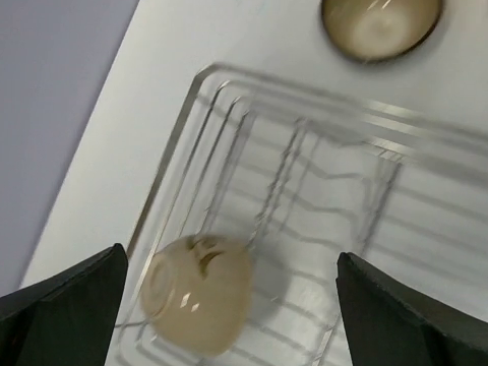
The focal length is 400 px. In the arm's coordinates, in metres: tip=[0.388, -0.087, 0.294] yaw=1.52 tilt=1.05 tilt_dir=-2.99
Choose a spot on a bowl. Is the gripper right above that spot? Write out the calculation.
Bowl: pixel (380, 11)
Going straight down, the gripper lands at: (336, 265)
Offset right in the image ≈ 0.054 m
Offset up in the image ≈ 0.265 m
Image right, in the arm's axes = (cos(yaw), sin(yaw)) = (cos(1.52), sin(1.52)) = (0.051, 0.999)
Image up, in the arm's axes = (-sin(yaw), cos(yaw)) = (-0.999, 0.051)
Move = offset right × image right + offset up × image up = 0.054 × (0.051, 0.999) + 0.265 × (-0.999, 0.051) = (-0.262, 0.067) m
Goal = tip + move = (0.388, -0.087) + (-0.262, 0.067) = (0.126, -0.020) m
Length of the move = √((-0.262)² + 0.067²) = 0.270 m
Lined up (within 0.02 m)? 0.270 ≥ 0.02, so no
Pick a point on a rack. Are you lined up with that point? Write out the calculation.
Rack: pixel (310, 174)
Going straight down, the gripper lands at: (336, 265)
Offset right in the image ≈ -0.026 m
Offset up in the image ≈ 0.098 m
Image right, in the arm's axes = (cos(yaw), sin(yaw)) = (cos(1.52), sin(1.52)) = (0.051, 0.999)
Image up, in the arm's axes = (-sin(yaw), cos(yaw)) = (-0.999, 0.051)
Move = offset right × image right + offset up × image up = -0.026 × (0.051, 0.999) + 0.098 × (-0.999, 0.051) = (-0.099, -0.021) m
Goal = tip + move = (0.388, -0.087) + (-0.099, -0.021) = (0.289, -0.108) m
Length of the move = √((-0.099)² + (-0.021)²) = 0.101 m
Lined up (within 0.02 m)? 0.101 ≥ 0.02, so no
